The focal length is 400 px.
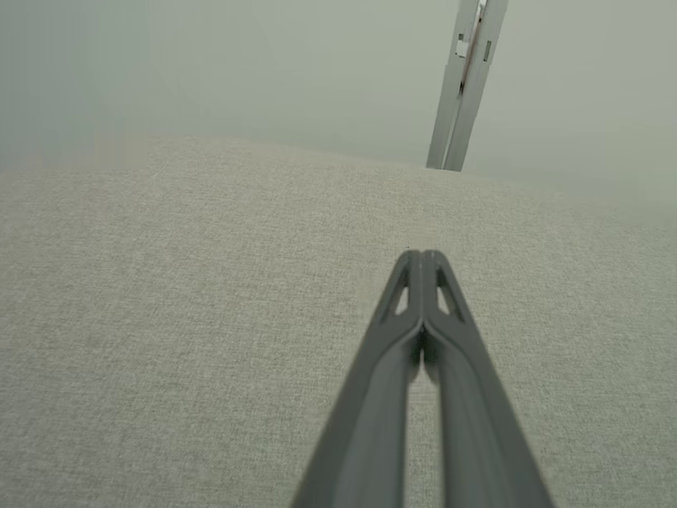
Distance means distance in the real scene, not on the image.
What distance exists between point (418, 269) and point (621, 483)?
203 millimetres

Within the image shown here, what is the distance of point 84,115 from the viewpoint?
848 mm

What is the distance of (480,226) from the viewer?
0.366 metres

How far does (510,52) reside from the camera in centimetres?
67.5

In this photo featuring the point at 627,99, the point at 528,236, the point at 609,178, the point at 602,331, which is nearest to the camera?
the point at 602,331

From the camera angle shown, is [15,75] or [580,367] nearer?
[580,367]

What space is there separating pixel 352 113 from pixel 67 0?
0.517 metres

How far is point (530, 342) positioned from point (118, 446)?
0.783 feet

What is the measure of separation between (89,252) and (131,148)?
20.0 centimetres

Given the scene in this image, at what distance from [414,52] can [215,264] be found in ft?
1.938

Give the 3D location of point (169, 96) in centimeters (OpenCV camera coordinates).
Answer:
(-31.8, -30.1, 80.6)

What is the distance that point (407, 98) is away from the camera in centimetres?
74.8

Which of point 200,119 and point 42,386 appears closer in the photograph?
point 42,386

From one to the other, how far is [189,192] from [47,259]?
0.393ft

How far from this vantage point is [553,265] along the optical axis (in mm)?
323

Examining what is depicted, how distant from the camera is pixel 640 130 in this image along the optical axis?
2.354 feet

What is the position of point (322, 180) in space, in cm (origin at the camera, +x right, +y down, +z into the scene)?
(-1.6, -7.7, 42.1)

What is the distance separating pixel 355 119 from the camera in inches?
30.88

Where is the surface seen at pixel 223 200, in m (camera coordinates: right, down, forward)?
(-0.100, -0.048, 0.373)

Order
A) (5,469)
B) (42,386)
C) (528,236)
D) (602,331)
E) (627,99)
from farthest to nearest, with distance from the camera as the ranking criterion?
1. (627,99)
2. (528,236)
3. (602,331)
4. (42,386)
5. (5,469)

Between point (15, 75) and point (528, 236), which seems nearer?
point (528, 236)

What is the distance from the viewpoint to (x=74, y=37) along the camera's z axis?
2.508 ft

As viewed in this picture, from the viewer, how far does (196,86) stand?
78.8 centimetres
